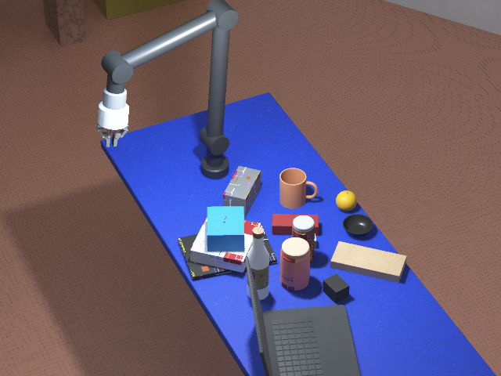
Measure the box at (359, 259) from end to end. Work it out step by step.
Actual size ≈ 20.0 cm
Opposite edges: (333, 254), (403, 269)
Size in pixels = √((403 − 333)² + (269 − 254)²) = 72 px
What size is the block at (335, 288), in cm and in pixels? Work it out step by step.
Actual size ≈ 7.2 cm
Opposite edges: (326, 279), (345, 298)
Size in pixels = √((345 − 326)² + (298 − 279)²) = 27 px
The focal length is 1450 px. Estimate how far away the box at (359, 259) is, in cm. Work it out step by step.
Distance from the camera = focal length × actual size / size in pixels = 1450 × 20.0 / 72 = 402.8 cm
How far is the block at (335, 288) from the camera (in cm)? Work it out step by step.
Distance from the camera = focal length × actual size / size in pixels = 1450 × 7.2 / 27 = 386.7 cm
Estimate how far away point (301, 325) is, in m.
3.891
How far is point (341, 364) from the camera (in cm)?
378.5
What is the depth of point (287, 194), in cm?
423.6
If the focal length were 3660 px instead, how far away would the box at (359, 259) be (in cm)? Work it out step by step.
Distance from the camera = focal length × actual size / size in pixels = 3660 × 20.0 / 72 = 1016.7 cm
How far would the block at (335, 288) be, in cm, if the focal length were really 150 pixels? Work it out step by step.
Distance from the camera = focal length × actual size / size in pixels = 150 × 7.2 / 27 = 40.0 cm
